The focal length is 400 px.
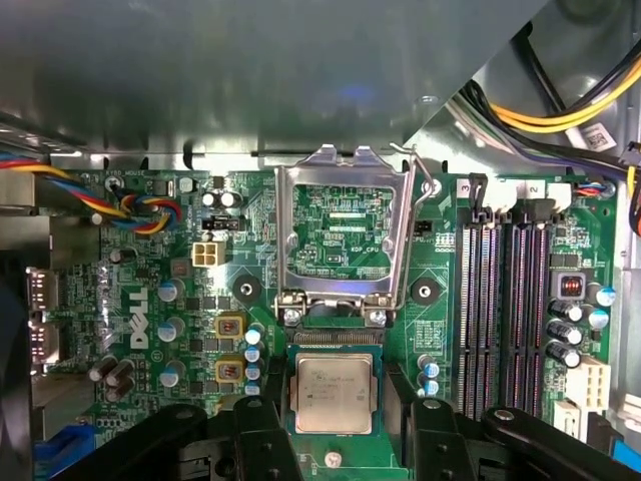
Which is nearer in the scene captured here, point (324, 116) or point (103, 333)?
point (324, 116)

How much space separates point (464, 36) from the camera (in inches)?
2.53

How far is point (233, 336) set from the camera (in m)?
0.163

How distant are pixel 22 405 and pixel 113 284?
0.059m

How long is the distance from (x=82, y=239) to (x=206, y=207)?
0.163 feet

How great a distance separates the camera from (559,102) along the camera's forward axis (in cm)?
16.7

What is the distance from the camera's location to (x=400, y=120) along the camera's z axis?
4.60 inches

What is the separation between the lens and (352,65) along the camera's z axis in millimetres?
77

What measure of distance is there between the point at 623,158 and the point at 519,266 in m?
0.052

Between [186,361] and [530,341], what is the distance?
144mm

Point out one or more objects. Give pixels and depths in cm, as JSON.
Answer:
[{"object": "socket", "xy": [337, 341], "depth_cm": 16.1}, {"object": "cpu", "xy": [335, 393], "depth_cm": 15.7}, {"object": "green board", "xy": [433, 347], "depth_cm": 16.9}, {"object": "load plate", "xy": [283, 229], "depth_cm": 15.3}]

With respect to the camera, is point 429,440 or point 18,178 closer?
point 429,440

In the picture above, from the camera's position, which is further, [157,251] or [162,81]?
[157,251]

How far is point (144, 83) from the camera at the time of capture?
8.8cm

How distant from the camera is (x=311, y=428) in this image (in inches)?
6.29

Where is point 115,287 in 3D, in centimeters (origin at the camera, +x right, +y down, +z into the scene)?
(-8.7, 1.7, 16.8)

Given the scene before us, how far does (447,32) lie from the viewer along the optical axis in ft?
0.207

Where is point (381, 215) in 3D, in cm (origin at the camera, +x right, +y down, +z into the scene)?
(2.6, -1.3, 16.6)
